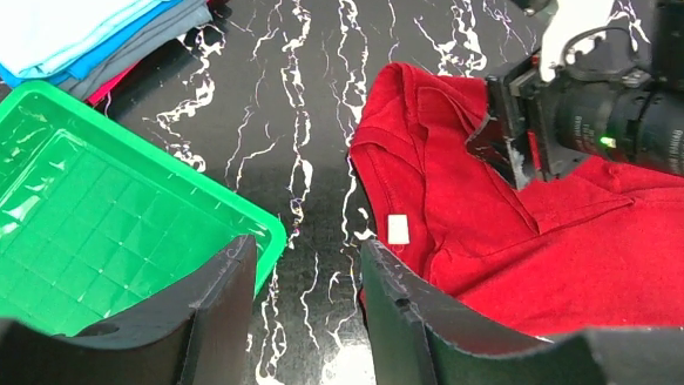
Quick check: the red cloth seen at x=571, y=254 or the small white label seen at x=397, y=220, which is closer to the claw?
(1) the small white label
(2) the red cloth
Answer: (1) the small white label
